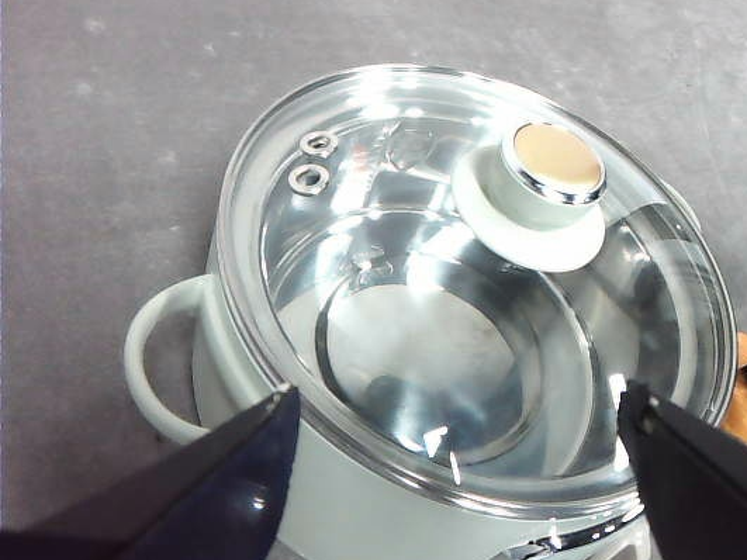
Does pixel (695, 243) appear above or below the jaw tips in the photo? Above
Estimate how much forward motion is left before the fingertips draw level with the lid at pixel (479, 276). 27.1 centimeters
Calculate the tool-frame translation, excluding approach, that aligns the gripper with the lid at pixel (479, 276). Right: 1.2 centimeters, down: 7.3 centimeters
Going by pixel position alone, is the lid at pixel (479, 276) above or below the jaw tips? Above
